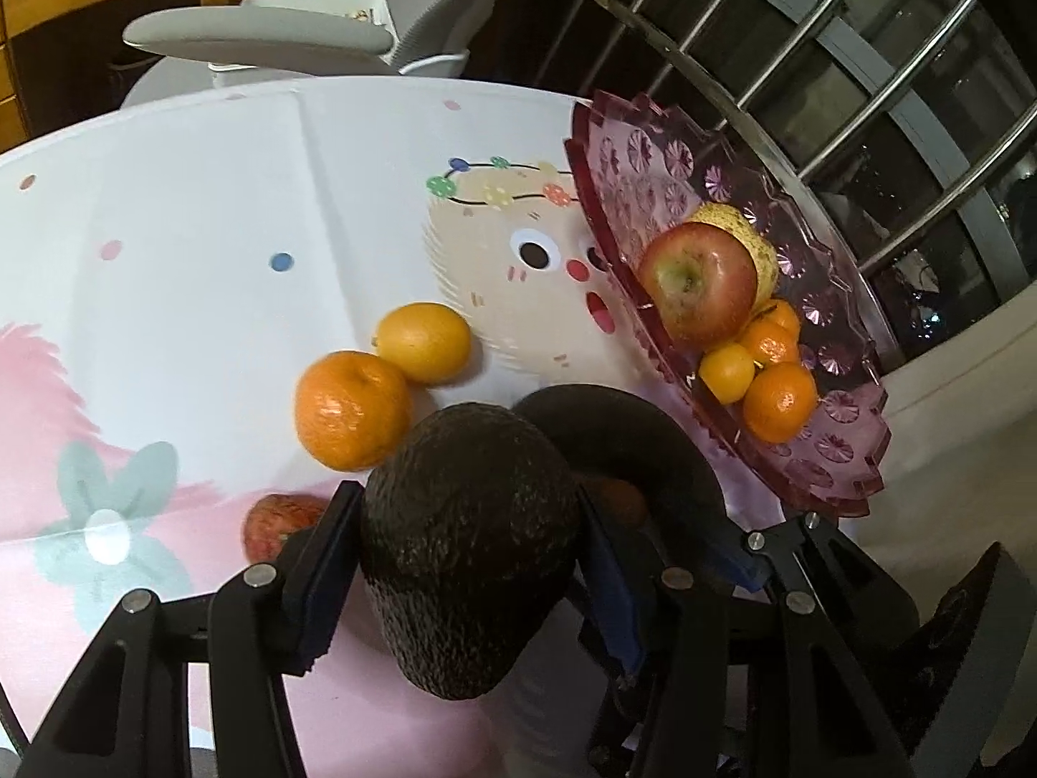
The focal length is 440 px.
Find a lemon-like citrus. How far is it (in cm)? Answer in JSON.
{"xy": [424, 343], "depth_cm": 15.6}
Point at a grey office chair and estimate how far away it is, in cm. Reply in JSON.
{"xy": [294, 31], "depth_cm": 24.4}
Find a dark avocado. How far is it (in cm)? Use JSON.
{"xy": [469, 540], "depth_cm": 8.4}
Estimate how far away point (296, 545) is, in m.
0.088
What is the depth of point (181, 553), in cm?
12.3
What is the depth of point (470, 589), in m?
0.082
